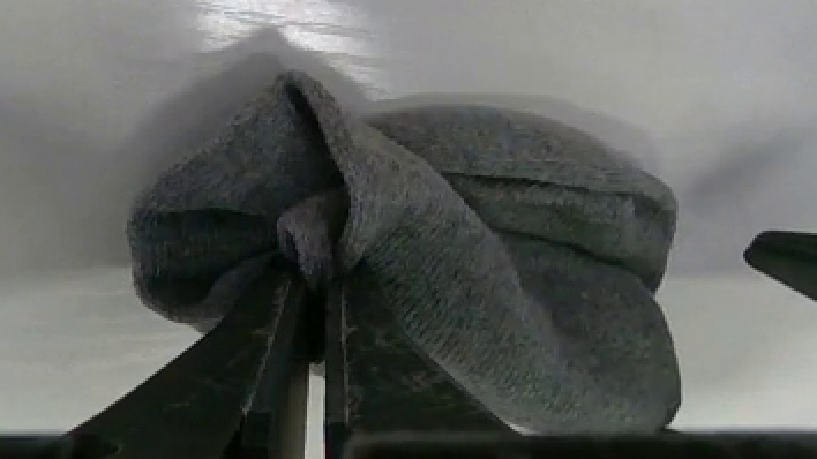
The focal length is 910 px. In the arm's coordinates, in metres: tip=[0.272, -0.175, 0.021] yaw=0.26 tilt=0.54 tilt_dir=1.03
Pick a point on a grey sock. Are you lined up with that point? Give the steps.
Grey sock: pixel (515, 243)
Spot straight below the gripper: (293, 235)
Error right in the picture: about 0.039 m
Error up in the picture: about -0.005 m
Picture right, in the arm's axes = (cos(yaw), sin(yaw)) = (cos(0.26), sin(0.26)) = (0.966, 0.257)
Picture up, in the arm's axes = (-sin(yaw), cos(yaw)) = (-0.257, 0.966)
Move = error right * picture right + error up * picture up = 0.039 * (0.966, 0.257) + (-0.005) * (-0.257, 0.966) = (0.039, 0.005) m
Target = tip + move = (0.272, -0.175) + (0.039, 0.005) = (0.311, -0.170) m
Distance to move = sqrt(0.039^2 + 0.005^2) = 0.039 m
Lined up (within 0.02 m)? 0.039 >= 0.02, so no
